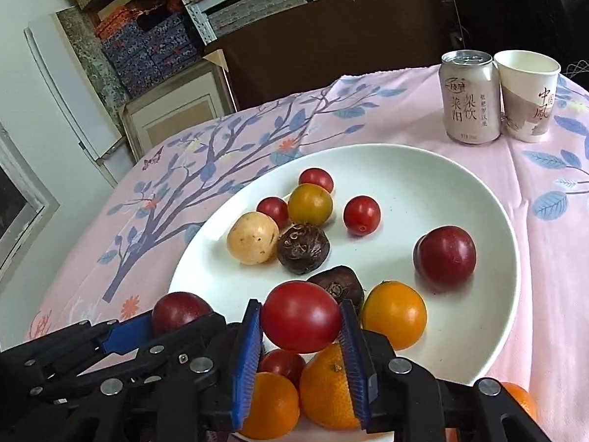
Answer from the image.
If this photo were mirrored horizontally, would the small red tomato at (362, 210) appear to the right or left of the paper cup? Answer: right
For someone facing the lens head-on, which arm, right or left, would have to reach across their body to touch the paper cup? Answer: right
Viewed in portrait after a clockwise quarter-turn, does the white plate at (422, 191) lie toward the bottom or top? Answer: bottom
